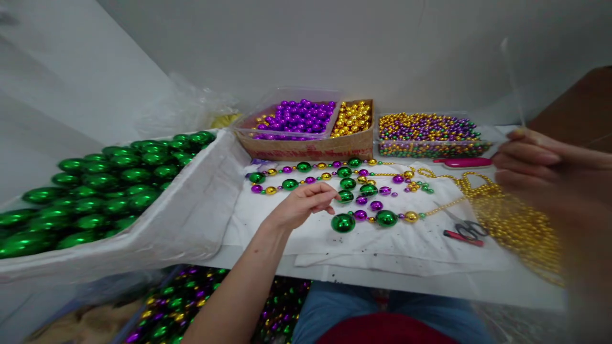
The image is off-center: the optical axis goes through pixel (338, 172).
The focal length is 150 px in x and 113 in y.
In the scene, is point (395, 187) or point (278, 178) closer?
point (395, 187)

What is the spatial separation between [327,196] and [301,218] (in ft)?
0.218

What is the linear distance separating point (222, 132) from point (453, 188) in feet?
2.786

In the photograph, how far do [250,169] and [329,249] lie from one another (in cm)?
48.6

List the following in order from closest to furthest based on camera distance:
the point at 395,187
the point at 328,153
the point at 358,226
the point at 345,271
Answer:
the point at 345,271 → the point at 358,226 → the point at 395,187 → the point at 328,153

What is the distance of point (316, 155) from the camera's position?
2.018ft

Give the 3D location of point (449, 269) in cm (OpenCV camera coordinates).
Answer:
(24.1, 28.0, 33.2)

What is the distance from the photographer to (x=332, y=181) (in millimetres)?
556

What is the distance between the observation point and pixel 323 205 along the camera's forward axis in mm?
255

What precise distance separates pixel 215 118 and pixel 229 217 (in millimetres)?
618

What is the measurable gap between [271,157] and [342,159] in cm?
31.6

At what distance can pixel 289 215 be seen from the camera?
0.235 meters

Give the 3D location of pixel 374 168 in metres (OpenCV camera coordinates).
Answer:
(0.146, -0.018, 0.617)

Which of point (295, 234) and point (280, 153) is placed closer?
point (295, 234)

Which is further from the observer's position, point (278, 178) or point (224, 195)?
point (278, 178)

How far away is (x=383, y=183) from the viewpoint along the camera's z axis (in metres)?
0.540

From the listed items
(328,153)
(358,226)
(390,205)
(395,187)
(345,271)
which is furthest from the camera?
(328,153)

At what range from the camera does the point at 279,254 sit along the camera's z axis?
0.245m

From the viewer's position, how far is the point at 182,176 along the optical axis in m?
0.371

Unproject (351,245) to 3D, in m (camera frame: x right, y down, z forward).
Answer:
(0.033, 0.248, 0.388)

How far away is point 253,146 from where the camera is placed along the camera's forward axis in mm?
613

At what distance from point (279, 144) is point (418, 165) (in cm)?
54.2

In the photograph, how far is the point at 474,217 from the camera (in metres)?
0.410
